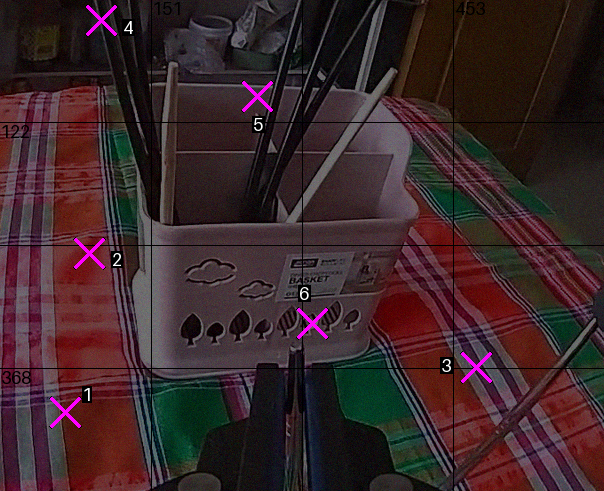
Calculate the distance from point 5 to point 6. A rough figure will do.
The distance is about 5 in.
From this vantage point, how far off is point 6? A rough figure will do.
I'd estimate 13 in.
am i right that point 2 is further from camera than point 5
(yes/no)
yes
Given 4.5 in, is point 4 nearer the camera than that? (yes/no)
no
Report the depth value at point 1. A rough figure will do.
The depth is 11 in.
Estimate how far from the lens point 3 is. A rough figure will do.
Approximately 14 in.
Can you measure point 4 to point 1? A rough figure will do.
About 8 in apart.
